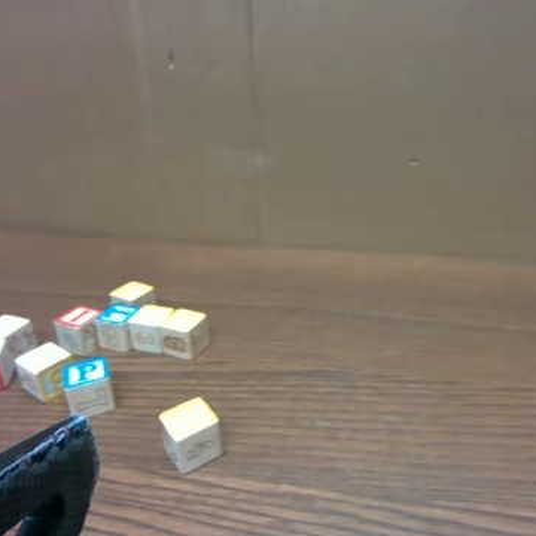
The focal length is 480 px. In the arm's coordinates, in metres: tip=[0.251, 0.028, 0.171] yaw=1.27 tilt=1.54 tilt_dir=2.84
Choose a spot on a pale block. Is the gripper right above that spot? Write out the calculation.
Pale block: at (40, 364)
Where the gripper would land: below the picture
Gap right in the picture ≈ -0.218 m
Gap up in the picture ≈ 0.222 m
Picture right, in the arm's axes = (cos(yaw), sin(yaw)) = (cos(1.27), sin(1.27)) = (0.296, 0.955)
Picture up, in the arm's axes = (-sin(yaw), cos(yaw)) = (-0.955, 0.296)
Move = gap right × picture right + gap up × picture up = -0.218 × (0.296, 0.955) + 0.222 × (-0.955, 0.296) = (-0.277, -0.142) m
New position = tip + move = (0.251, 0.028) + (-0.277, -0.142) = (-0.026, -0.114) m
Distance to move = √((-0.277)² + (-0.142)²) = 0.311 m
Lined up (within 0.02 m)? 0.311 ≥ 0.02, so no
